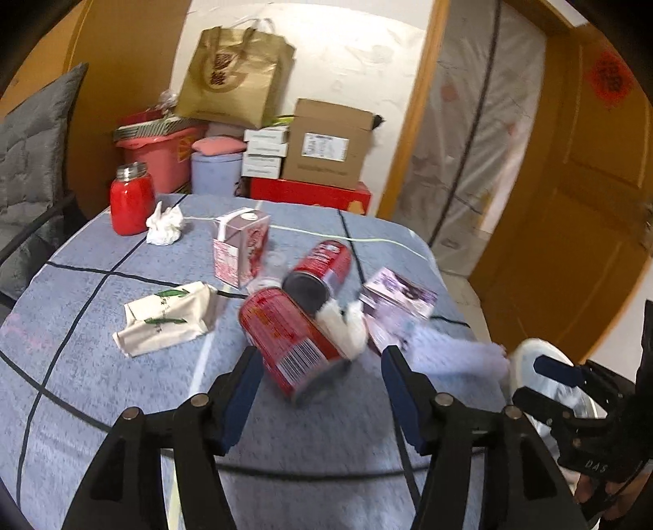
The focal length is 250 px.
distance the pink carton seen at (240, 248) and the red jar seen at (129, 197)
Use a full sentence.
The Euclidean distance from the pink carton seen at (240, 248) to the red jar seen at (129, 197) measures 228 millimetres.
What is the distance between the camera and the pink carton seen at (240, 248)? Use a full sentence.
In camera coordinates, the pink carton seen at (240, 248) has a depth of 228 millimetres.
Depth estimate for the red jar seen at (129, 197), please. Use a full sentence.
The depth of the red jar seen at (129, 197) is 269 millimetres.
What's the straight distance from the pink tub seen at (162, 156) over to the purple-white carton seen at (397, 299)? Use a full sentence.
The distance separating the pink tub seen at (162, 156) and the purple-white carton seen at (397, 299) is roughly 751 millimetres.
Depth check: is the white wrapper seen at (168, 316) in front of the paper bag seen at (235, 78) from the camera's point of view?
yep
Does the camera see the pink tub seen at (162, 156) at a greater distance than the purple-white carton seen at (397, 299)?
yep
